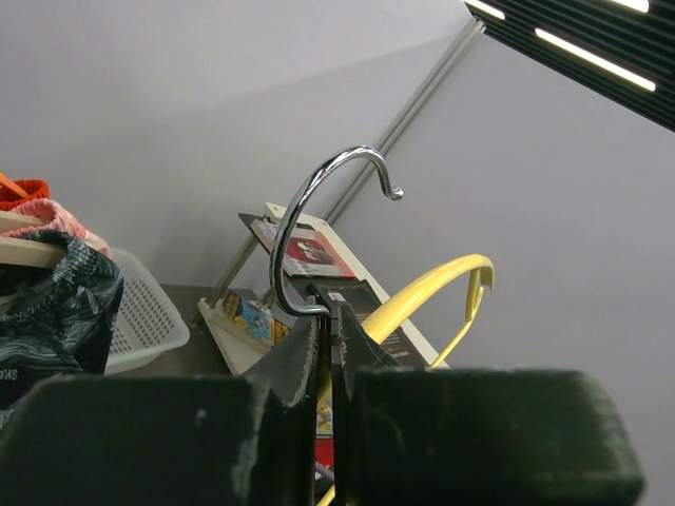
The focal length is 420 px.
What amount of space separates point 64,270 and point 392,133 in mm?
948

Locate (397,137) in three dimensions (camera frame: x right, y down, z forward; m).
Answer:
(0.155, -0.312, 1.098)

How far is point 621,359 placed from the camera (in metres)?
0.76

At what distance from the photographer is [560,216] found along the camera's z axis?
0.85 meters

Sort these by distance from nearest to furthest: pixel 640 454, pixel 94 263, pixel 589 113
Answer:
pixel 94 263 → pixel 640 454 → pixel 589 113

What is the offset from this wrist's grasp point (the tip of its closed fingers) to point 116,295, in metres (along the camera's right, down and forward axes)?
(-0.177, 0.015, 0.184)

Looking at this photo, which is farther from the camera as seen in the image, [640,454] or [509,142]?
[509,142]

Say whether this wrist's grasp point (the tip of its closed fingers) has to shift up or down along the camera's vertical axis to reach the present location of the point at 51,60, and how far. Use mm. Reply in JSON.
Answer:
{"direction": "up", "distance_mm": 298}

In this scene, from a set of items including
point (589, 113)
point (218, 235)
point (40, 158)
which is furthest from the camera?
point (218, 235)

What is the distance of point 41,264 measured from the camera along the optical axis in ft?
0.87

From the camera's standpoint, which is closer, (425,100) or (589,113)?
(589,113)

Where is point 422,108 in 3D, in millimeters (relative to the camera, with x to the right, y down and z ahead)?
(217, -381, 1069)

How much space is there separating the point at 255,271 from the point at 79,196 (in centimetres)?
50.2

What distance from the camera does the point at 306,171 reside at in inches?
40.63

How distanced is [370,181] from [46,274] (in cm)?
93.7

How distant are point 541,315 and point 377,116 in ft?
1.98

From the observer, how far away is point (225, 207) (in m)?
0.96

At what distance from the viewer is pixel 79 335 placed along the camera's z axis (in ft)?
1.05

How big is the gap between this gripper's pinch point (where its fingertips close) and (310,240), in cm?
66.5

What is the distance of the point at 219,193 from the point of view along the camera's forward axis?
0.93 meters

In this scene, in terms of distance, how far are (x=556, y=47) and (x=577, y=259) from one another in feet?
10.83

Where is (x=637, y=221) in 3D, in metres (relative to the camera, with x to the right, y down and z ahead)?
(0.559, -0.062, 0.765)

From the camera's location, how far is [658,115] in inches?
129.41

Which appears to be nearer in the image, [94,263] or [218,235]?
[94,263]

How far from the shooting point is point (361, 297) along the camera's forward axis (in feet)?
2.37

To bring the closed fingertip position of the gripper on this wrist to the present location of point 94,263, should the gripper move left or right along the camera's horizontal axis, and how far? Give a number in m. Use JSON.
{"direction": "left", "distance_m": 0.172}

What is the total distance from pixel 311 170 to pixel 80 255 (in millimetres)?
802
